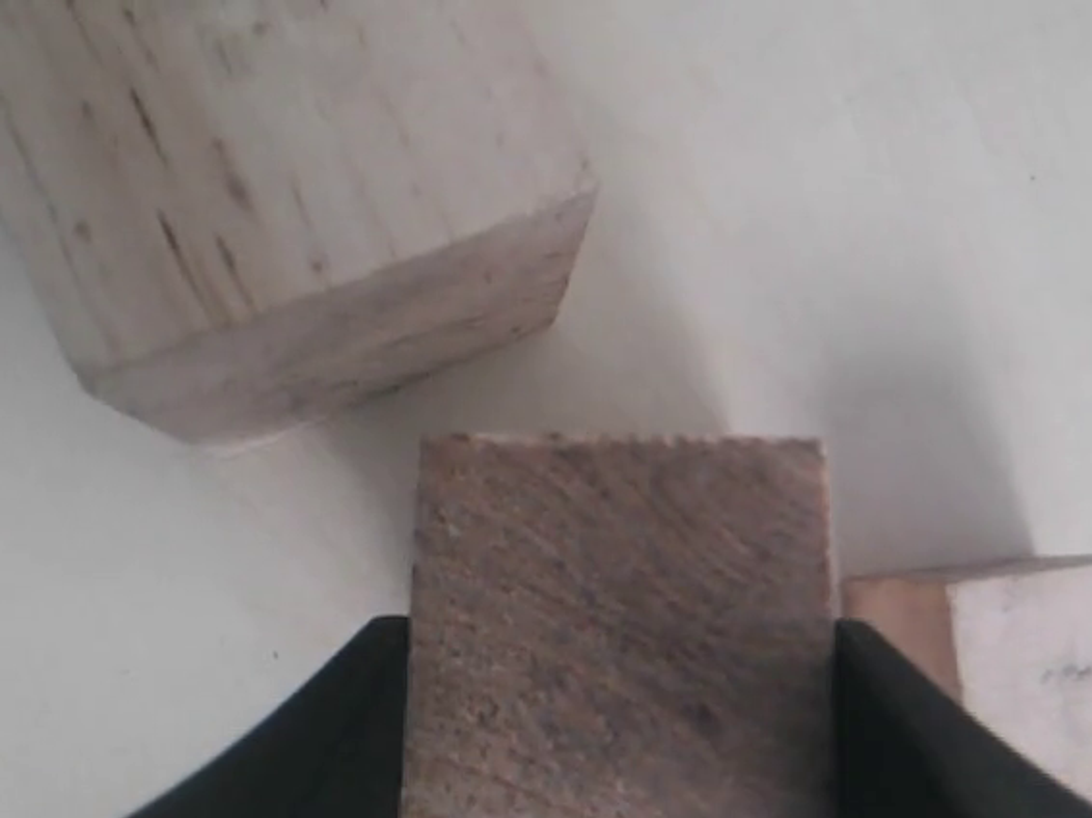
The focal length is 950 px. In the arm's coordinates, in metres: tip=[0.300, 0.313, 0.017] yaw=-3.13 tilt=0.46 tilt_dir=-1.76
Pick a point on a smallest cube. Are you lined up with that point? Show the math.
Smallest cube: at (1083, 660)
Where the gripper would land: (626, 693)
Gap right in the image ≈ 0.063 m
Gap up in the image ≈ 0.003 m
Image right, in the arm's axes = (cos(yaw), sin(yaw)) = (cos(-3.13), sin(-3.13)) = (-1.000, -0.012)
Image up, in the arm's axes = (-sin(yaw), cos(yaw)) = (0.012, -1.000)
Move = gap right × image right + gap up × image up = 0.063 × (-1.000, -0.012) + 0.003 × (0.012, -1.000) = (-0.063, -0.004) m
Goal = tip + move = (0.300, 0.313) + (-0.063, -0.004) = (0.237, 0.309) m
Length of the move = √((-0.063)² + (-0.004)²) = 0.063 m
Lined up (within 0.02 m)? 0.063 ≥ 0.02, so no
